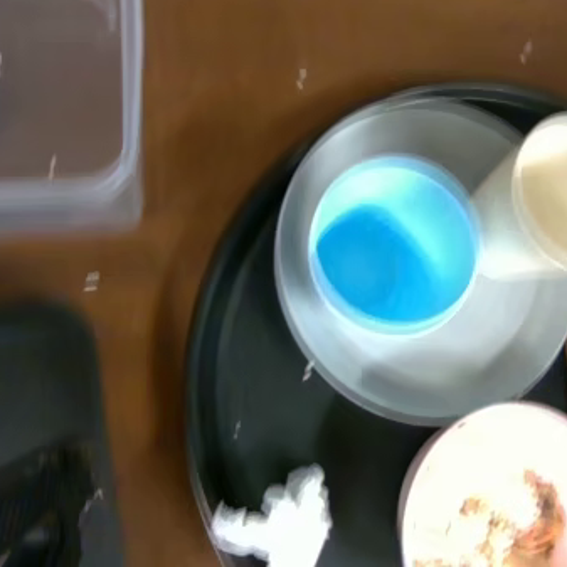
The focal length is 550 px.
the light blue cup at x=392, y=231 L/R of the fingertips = right
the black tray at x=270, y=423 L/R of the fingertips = left
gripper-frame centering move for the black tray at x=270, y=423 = left: 5cm, down: 14cm
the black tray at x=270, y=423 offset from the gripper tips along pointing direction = 16cm
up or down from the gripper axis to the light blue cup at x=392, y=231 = down
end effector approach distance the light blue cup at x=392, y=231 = 22cm
